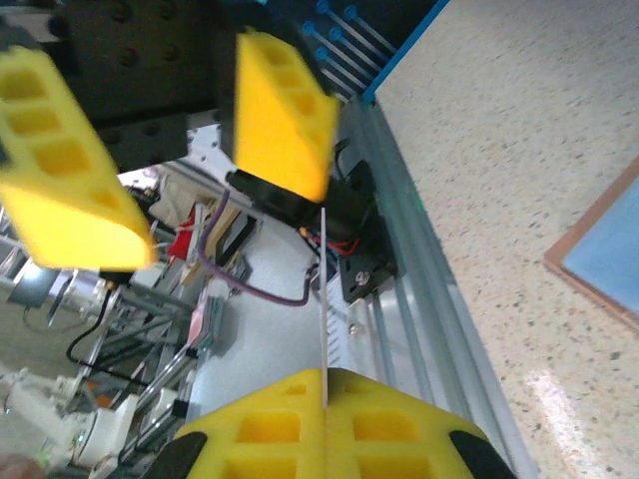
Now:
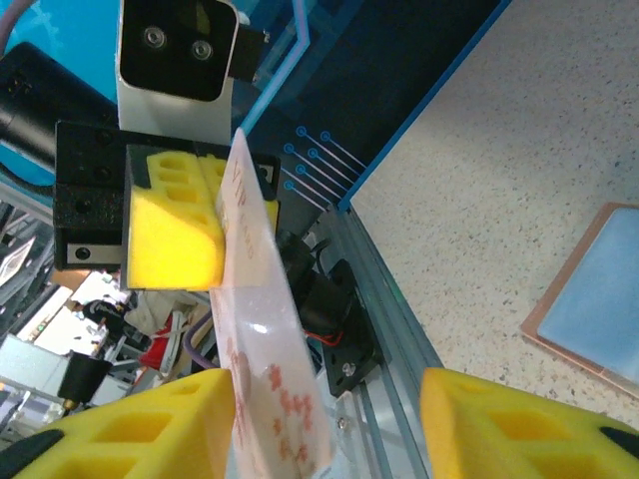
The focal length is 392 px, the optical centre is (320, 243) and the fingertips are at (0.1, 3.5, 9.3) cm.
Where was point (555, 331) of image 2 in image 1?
[582, 264]
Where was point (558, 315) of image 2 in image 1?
[589, 247]
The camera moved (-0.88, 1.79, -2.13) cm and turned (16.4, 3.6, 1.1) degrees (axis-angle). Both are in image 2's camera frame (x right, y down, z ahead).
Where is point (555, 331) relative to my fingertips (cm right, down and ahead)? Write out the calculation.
Match in image 1: (582, 264)
Lens distortion: small
With the camera's turn undone = (582, 264) rotated by (-16.4, -3.6, -1.1) degrees = (562, 373)
Shift in y = 373 - 331 = 42 px
Pixels from centre = 373 - 243 = 130 px
Depth = (focal length * move down - pixels from centre * move ahead) / shift = (392 * 1.79 - 130 * (-2.13)) / 42 = (701.68 - (-276.9)) / 42 = 978.58 / 42 = 23.3 cm
Right of the camera = (x - centre x) * depth / focal length = (555 - 320) * 23.3 / 392 = 14.0 cm
Down from the camera = (y - centre y) * depth / focal length = (331 - 243) * 23.3 / 392 = 5.2 cm
Offset = (right, down, depth) - fingertips = (14.0, 5.2, 23.3) - (0.1, 3.5, 9.3) = (13.9, 1.7, 14.0) cm
Would the fingertips close on that exact spot? no
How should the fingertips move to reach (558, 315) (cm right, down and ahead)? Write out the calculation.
Match in image 1: (589, 247)
Lens distortion: small
With the camera's turn undone = (589, 247) rotated by (-16.4, -3.6, -1.1) degrees = (566, 355)
Shift in y = 355 - 315 = 40 px
Pixels from centre = 355 - 243 = 112 px
Depth = (focal length * move down - pixels from centre * move ahead) / shift = (392 * 1.79 - 112 * (-2.13)) / 40 = (701.68 - (-238.56)) / 40 = 940.24 / 40 = 23.5 cm
Right of the camera ≈ 14.4 cm
Down from the camera ≈ 4.4 cm
Offset = (right, down, depth) - fingertips = (14.4, 4.4, 23.5) - (0.1, 3.5, 9.3) = (14.3, 0.9, 14.2) cm
Would the fingertips close on that exact spot? no
